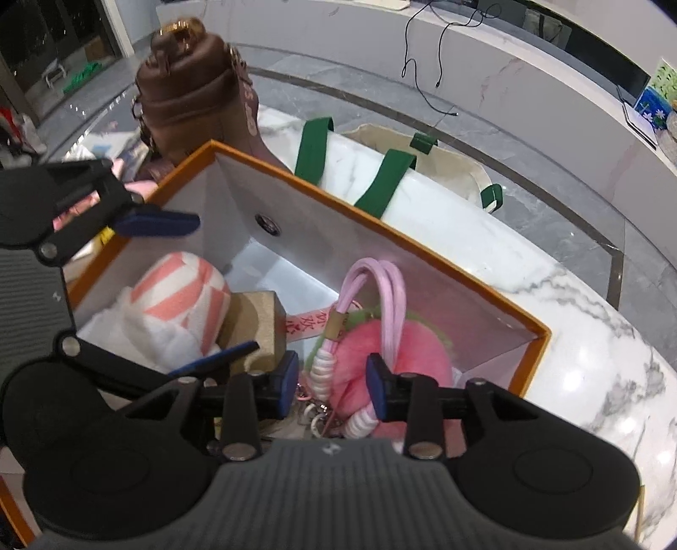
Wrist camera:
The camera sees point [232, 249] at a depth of 0.265m.
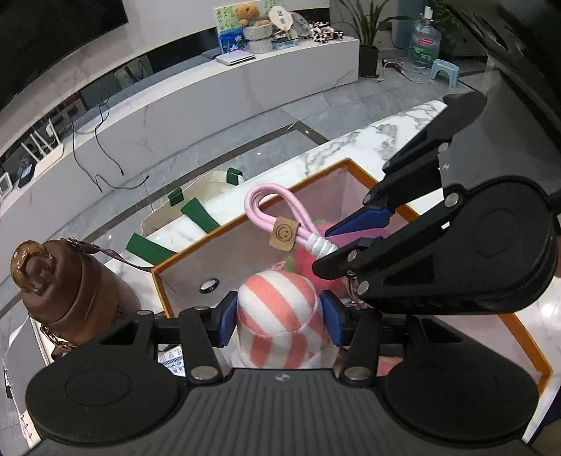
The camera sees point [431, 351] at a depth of 0.065m.
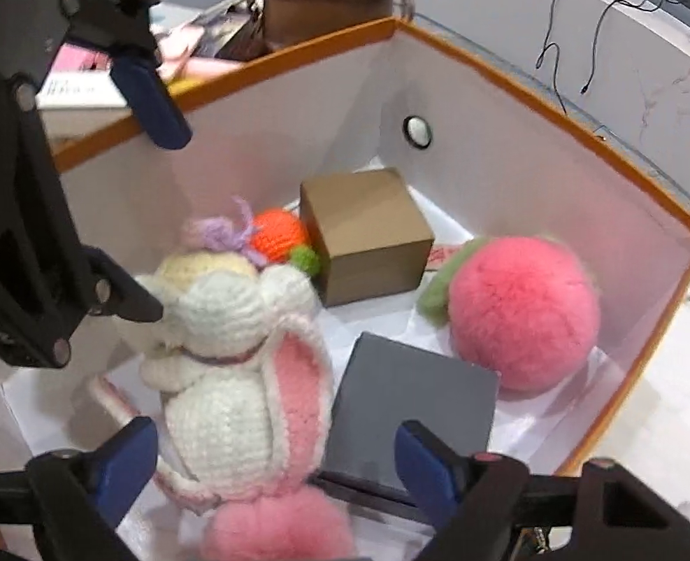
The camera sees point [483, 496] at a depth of 0.081m.
